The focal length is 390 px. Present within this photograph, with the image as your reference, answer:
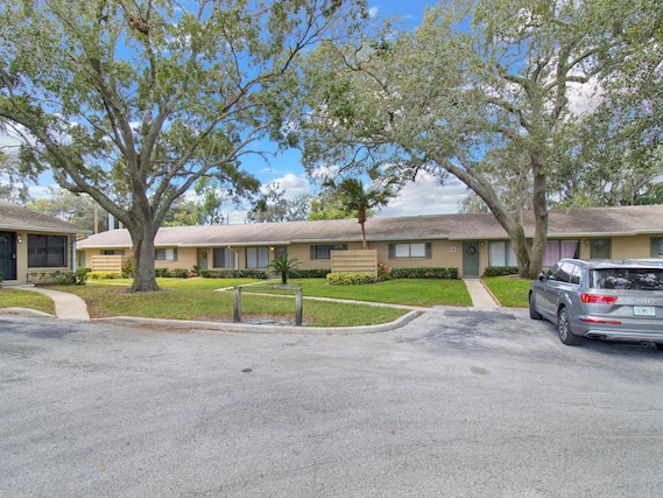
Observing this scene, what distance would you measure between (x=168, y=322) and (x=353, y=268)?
12170 mm

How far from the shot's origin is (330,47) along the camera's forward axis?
14.7 m

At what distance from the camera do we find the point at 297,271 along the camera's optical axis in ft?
72.3

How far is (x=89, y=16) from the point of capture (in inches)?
467

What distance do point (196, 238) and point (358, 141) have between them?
605 inches

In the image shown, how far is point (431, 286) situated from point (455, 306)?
4.90m

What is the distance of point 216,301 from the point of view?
12550 mm

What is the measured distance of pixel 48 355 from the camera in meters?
6.44

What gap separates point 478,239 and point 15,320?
20.2 meters

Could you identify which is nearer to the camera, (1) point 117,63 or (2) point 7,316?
(2) point 7,316

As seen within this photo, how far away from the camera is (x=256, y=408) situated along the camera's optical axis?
4.30m

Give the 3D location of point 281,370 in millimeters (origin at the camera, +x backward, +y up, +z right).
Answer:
(-5683, -1766, -730)

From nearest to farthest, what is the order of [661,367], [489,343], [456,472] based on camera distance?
1. [456,472]
2. [661,367]
3. [489,343]

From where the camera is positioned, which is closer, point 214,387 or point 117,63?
point 214,387

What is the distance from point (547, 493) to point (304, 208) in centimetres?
6117

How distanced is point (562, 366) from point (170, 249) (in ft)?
85.6

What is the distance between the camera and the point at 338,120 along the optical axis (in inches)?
596

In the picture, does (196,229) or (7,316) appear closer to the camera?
(7,316)

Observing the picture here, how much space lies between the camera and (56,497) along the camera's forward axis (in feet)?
8.96

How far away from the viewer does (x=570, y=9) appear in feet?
43.8

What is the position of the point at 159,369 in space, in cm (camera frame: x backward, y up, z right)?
(-575, -177, -254)

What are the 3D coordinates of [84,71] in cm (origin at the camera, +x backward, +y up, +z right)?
(-1152, 524, -730)

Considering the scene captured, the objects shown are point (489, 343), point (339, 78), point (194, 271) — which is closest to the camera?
point (489, 343)
